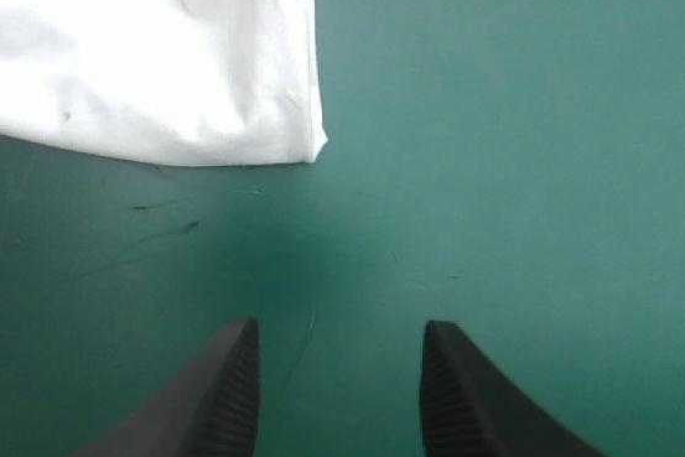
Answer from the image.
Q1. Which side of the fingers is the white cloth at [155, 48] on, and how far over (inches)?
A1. It's 2.5 inches left.

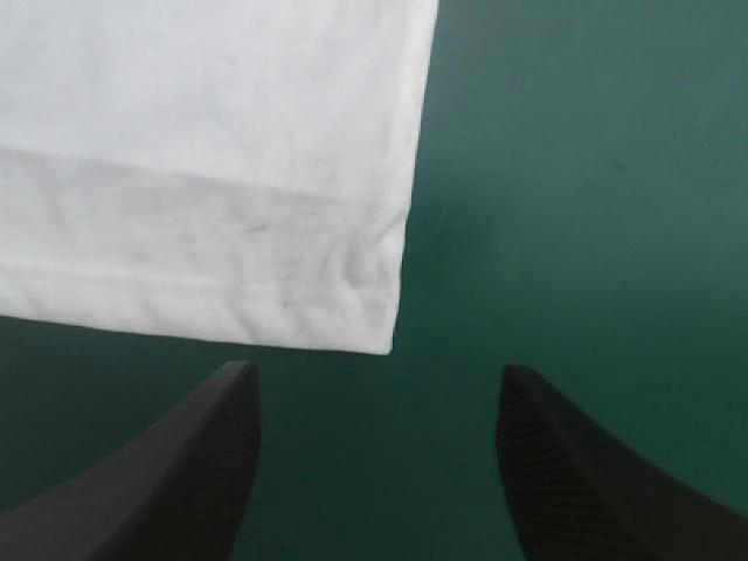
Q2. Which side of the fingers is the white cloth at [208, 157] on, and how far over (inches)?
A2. It's 2.0 inches left.

